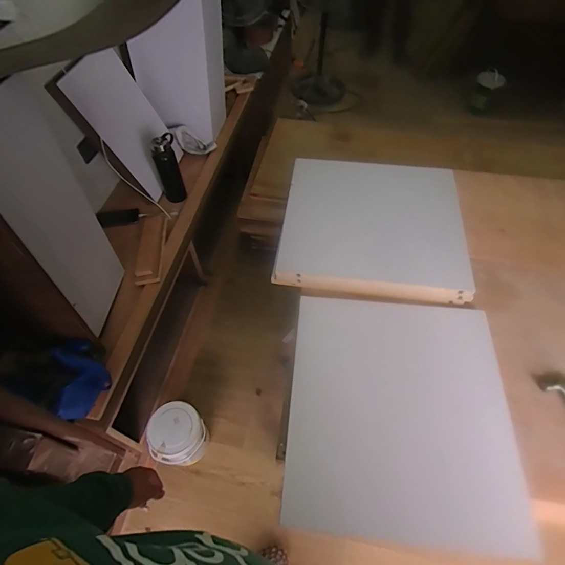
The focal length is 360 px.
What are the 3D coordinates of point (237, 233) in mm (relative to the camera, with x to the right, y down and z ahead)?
(-217, -236, 1738)

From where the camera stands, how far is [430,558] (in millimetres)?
1102

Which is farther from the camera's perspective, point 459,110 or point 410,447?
point 459,110

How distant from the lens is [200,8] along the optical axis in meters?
1.19

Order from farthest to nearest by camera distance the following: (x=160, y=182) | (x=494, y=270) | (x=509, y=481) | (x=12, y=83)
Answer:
(x=160, y=182), (x=494, y=270), (x=12, y=83), (x=509, y=481)

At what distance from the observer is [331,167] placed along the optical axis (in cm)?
116.2

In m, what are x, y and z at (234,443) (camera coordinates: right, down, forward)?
(-0.176, 0.584, 1.319)

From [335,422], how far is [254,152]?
1436mm

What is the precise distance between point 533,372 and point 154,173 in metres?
1.44

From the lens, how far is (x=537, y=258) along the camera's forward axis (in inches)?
39.16

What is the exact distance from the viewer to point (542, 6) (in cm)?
188.5

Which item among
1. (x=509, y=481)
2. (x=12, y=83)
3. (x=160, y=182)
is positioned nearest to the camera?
(x=509, y=481)

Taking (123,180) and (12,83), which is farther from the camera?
(123,180)

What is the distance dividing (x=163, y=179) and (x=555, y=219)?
1374 millimetres

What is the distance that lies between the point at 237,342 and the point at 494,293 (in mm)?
1020

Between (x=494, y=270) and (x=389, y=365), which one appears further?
(x=494, y=270)

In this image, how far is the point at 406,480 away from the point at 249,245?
47.96 inches

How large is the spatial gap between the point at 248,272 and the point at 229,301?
6.50 inches

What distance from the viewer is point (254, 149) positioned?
1860 mm

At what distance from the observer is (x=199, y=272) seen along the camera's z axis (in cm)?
158.3

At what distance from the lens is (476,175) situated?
116.6 cm

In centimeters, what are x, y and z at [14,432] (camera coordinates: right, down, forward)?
(-76.8, 42.9, 104.2)

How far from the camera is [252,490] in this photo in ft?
4.06
